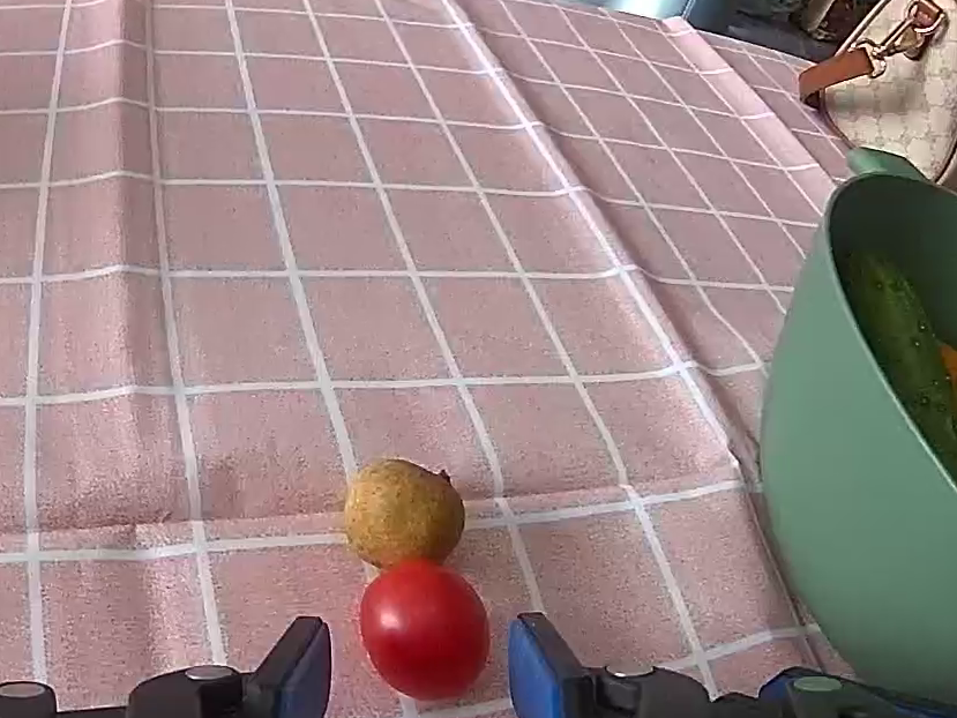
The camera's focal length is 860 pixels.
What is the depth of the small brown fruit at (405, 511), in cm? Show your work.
True span: about 2.7 cm
Opposite edges: (343, 517), (464, 507)
Span in the image = sqrt((464 - 343)^2 + (517 - 507)^2) = 121 px
Depth = focal length * true span / span in the image = 860 * 2.7 / 121 = 19.2 cm
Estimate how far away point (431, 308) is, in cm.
25.7
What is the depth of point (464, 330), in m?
0.255
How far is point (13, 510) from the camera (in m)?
0.178
